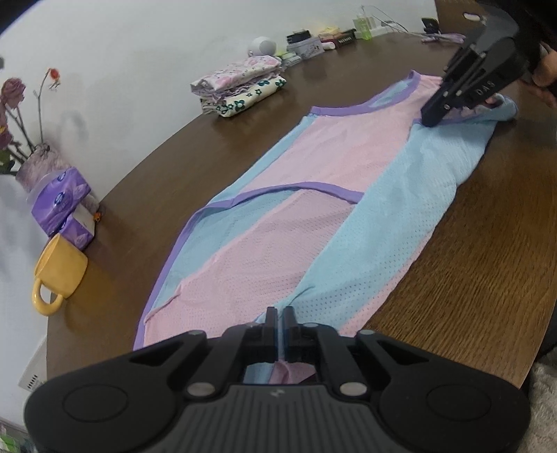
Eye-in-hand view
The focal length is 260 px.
Looking at pixel (232, 280) and the table at (469, 278), the one further back is pixel (232, 280).
Looking at pixel (458, 263) and pixel (350, 169), the one further back is pixel (350, 169).
Looking at pixel (149, 218) and pixel (359, 62), the one further back is pixel (359, 62).
Looking at pixel (92, 195) and pixel (124, 278), the one further back is pixel (92, 195).
The 3D distance between pixel (124, 278) and the table at (469, 278) comes to 354 mm.
